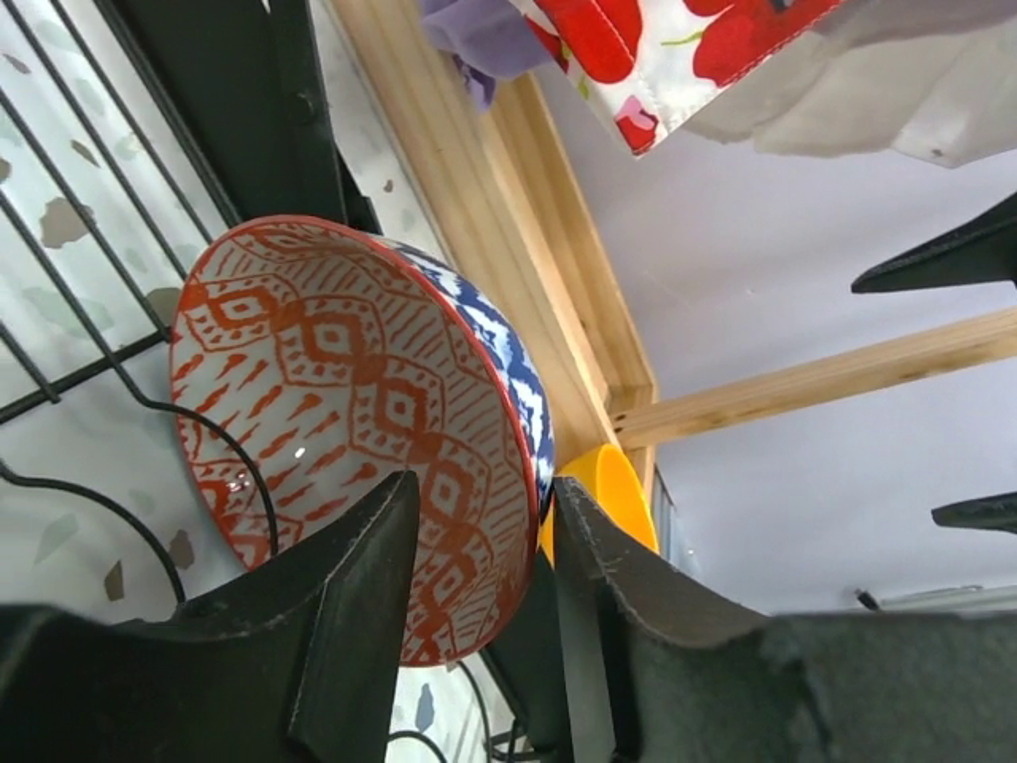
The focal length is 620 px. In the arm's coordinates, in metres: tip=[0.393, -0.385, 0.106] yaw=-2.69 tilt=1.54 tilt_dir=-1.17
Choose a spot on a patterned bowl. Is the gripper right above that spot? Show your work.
Patterned bowl: at (355, 364)
Where the gripper would land: (211, 569)
Offset right in the image ~ -0.011 m (as if seen from straight overhead; perspective puts the point's pixel right of the landing spot)
Offset up in the image ~ 0.049 m
Image right, in the arm's axes = (cos(yaw), sin(yaw)) = (cos(-2.69), sin(-2.69)) = (-0.900, -0.436)
Image up, in the arm's axes = (-sin(yaw), cos(yaw)) = (0.436, -0.900)
Move = offset right * image right + offset up * image up = -0.011 * (-0.900, -0.436) + 0.049 * (0.436, -0.900) = (0.031, -0.039) m
Goal = tip + move = (0.393, -0.385) + (0.031, -0.039) = (0.424, -0.424) m
Distance to move = sqrt(0.031**2 + (-0.039)**2) = 0.050 m
Lined up (within 0.02 m)? 0.050 >= 0.02, so no
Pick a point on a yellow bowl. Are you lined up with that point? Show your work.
Yellow bowl: at (620, 491)
Where the gripper would land: (211, 569)
Offset right in the image ~ 0.262 m
Offset up in the image ~ 0.141 m
Image right, in the arm's axes = (cos(yaw), sin(yaw)) = (cos(-2.69), sin(-2.69)) = (-0.900, -0.436)
Image up, in the arm's axes = (-sin(yaw), cos(yaw)) = (0.436, -0.900)
Move = offset right * image right + offset up * image up = 0.262 * (-0.900, -0.436) + 0.141 * (0.436, -0.900) = (-0.174, -0.241) m
Goal = tip + move = (0.393, -0.385) + (-0.174, -0.241) = (0.219, -0.626) m
Distance to move = sqrt((-0.174)**2 + (-0.241)**2) = 0.297 m
Lined up (within 0.02 m)? 0.297 >= 0.02, so no
